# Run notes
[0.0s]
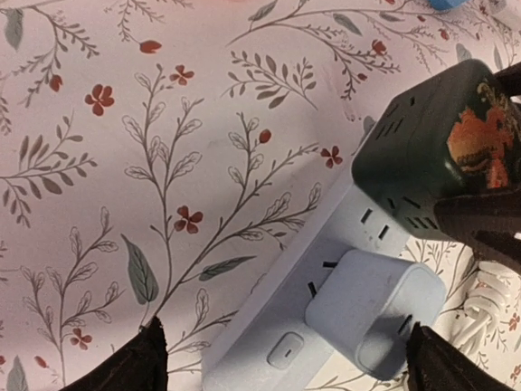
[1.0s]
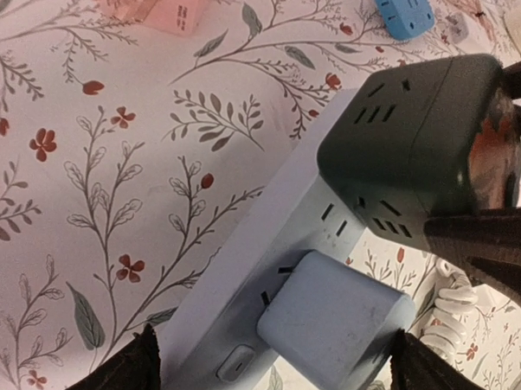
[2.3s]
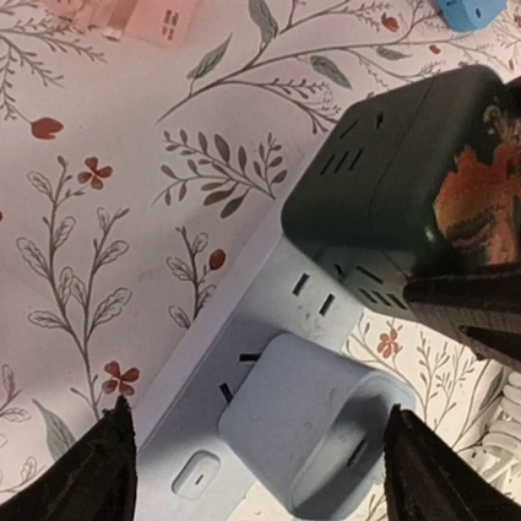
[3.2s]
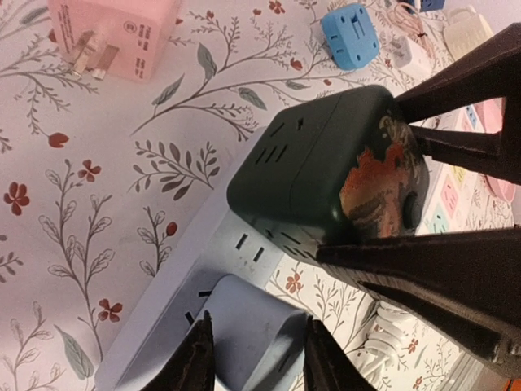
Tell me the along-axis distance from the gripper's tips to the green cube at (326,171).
0.006 meters.
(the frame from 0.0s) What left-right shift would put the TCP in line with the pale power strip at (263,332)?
0.010 meters left.
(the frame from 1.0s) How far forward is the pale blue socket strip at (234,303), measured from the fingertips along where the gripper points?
0.011 meters.
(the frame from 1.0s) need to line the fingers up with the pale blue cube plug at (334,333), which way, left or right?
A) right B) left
A) right
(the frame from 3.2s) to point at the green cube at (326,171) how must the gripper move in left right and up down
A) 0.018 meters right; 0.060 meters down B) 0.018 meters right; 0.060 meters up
B) 0.018 meters right; 0.060 meters up
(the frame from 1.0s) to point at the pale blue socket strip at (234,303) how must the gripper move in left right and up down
0.014 meters left; 0.014 meters up.
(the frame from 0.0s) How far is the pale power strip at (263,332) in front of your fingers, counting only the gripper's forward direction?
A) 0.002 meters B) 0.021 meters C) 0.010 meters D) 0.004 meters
B) 0.021 meters
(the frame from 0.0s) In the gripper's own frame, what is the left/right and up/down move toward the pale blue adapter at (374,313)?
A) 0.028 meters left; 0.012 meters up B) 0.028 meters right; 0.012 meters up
B) 0.028 meters right; 0.012 meters up
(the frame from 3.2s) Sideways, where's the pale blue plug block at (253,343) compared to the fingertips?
0.002 meters left.
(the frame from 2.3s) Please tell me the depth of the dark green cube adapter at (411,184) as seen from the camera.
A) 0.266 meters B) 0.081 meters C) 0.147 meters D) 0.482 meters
B) 0.081 meters
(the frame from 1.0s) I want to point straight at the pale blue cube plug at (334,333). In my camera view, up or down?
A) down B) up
B) up
